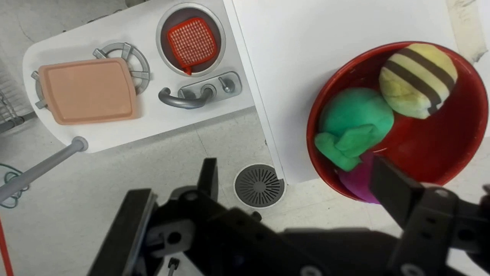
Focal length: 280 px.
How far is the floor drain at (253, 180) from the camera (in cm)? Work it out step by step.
True size ≈ 22.7 cm
Endpoints: (244, 167), (272, 204)
Size in pixels = sqrt((272 - 244)^2 + (204 - 167)^2) = 46 px
Distance from the camera = focal length * true size / size in pixels = 280 * 22.7 / 46 = 138.2 cm
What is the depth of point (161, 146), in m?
1.239
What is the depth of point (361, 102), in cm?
25.5
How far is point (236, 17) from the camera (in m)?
0.282
